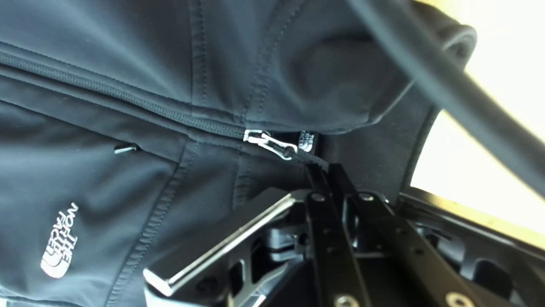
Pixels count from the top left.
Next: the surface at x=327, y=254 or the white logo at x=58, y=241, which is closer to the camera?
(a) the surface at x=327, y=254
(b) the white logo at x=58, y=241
a
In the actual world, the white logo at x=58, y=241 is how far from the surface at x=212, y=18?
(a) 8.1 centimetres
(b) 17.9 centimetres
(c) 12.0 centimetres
b
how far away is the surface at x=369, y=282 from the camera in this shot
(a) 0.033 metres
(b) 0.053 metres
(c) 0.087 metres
c
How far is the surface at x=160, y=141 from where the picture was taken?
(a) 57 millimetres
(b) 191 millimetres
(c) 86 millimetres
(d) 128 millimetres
b
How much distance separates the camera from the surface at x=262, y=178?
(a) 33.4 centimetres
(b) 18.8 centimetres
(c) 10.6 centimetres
b
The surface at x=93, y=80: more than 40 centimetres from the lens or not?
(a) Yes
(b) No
b
